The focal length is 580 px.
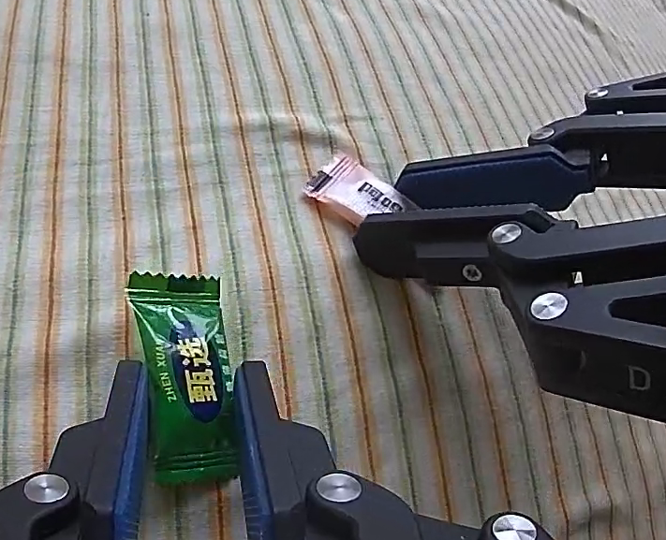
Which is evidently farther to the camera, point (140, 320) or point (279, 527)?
point (140, 320)

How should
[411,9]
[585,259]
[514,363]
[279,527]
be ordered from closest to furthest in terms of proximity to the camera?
[279,527] < [585,259] < [514,363] < [411,9]

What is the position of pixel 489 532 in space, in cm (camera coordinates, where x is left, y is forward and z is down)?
(-2.4, 7.4, 3.7)

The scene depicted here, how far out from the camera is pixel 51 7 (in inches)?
6.76

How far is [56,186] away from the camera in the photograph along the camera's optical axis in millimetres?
141

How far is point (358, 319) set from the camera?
0.151 metres

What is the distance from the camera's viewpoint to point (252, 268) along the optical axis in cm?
14.7

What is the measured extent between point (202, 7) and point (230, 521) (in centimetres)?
17.4

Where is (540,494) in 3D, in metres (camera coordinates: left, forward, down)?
(-0.060, 0.144, 0.061)

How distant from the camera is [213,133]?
167 millimetres

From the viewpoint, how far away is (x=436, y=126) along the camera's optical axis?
200mm

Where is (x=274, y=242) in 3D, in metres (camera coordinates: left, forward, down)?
(0.016, 0.154, -0.007)

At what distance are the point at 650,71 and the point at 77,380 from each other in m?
0.336

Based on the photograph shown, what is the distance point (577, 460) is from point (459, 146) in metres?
0.112

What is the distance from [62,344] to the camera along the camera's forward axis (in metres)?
0.121

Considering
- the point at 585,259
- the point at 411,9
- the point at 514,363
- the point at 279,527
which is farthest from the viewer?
the point at 411,9

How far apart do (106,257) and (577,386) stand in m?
0.111

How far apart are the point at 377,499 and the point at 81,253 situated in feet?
0.314

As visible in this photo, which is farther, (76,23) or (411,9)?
(411,9)

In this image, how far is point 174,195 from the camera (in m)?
0.152

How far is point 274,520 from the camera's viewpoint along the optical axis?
0.075m

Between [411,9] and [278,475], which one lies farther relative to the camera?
[411,9]
